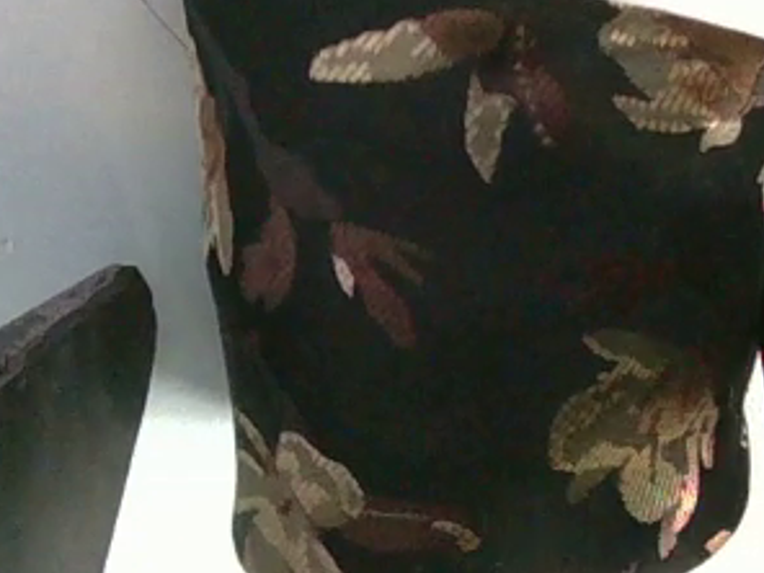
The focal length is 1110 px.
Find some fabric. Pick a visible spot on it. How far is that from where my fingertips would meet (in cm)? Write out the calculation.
Where the fingertips would meet: pixel (446, 295), depth ≈ 14.9 cm
Fabric: pixel (491, 140), depth ≈ 12.0 cm
Ahead = object depth - fingertip depth = 12.0 - 14.9 = -2.9 cm
Right of the fingertips ≈ 0.5 cm
Down from the fingertips ≈ -2.0 cm
Straight-line distance = √(ahead² + right² + down²) = √((-2.9)² + 0.5² + (-2.0)²) = 3.6 cm
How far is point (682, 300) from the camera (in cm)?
12.6
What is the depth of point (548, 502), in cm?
12.7
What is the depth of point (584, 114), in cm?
12.0
